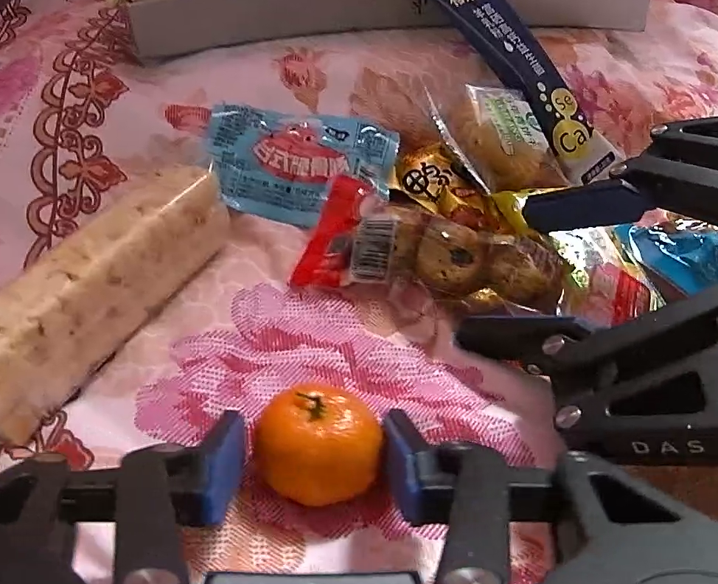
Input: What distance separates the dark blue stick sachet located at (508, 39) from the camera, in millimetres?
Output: Approximately 267 mm.
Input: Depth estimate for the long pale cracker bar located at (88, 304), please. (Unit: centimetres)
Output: Approximately 16.5 cm.
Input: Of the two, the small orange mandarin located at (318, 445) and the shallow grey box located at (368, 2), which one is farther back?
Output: The shallow grey box.
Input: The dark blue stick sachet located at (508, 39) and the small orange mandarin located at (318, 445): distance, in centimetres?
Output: Approximately 23.9 cm.
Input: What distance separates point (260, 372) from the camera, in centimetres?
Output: Approximately 18.1 cm.
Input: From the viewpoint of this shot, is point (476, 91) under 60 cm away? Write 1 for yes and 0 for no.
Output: 1
